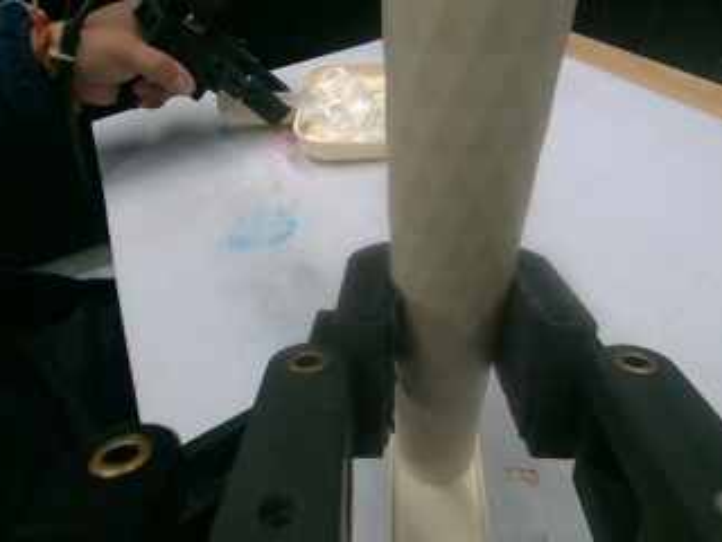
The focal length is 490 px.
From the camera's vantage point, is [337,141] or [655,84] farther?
[655,84]

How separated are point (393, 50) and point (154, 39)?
0.407 meters

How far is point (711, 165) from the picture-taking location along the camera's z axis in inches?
13.98

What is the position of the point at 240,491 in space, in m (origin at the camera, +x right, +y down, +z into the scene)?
(-0.012, 0.022, 0.051)

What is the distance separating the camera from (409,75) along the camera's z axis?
0.065m

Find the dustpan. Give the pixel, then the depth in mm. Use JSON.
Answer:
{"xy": [344, 107], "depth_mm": 449}

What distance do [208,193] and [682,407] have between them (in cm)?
40.7

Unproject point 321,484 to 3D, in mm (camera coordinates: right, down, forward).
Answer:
(-4, 22, 51)

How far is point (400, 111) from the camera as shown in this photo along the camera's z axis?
69mm

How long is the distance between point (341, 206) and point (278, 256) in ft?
0.218

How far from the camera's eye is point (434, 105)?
65 mm

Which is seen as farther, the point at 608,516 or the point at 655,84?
the point at 655,84

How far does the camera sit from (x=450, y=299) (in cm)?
8.4

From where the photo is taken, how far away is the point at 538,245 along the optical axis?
12.54 inches

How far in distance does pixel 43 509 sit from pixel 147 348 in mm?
268

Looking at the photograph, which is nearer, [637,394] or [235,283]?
[637,394]

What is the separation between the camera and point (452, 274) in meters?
0.081

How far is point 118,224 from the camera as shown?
0.403 meters
